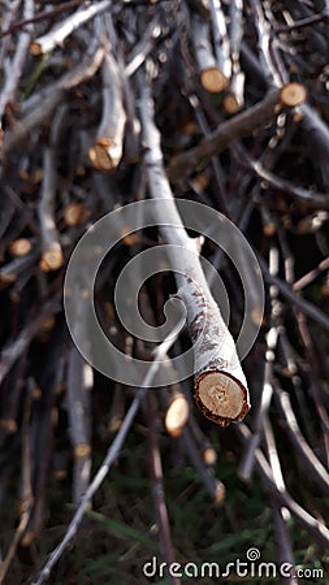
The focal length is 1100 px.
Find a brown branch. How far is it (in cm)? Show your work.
Pixel: (194, 294)
Edges: (142, 83), (233, 419)
Span in pixels = sqrt((233 - 142)^2 + (419 - 83)^2) = 348 px
Actual span: about 20.0 cm
Depth = focal length * actual span / span in pixels = 1100 * 20.0 / 348 = 63.2 cm
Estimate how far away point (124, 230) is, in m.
0.941
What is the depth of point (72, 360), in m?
0.921
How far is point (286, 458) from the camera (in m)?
0.956
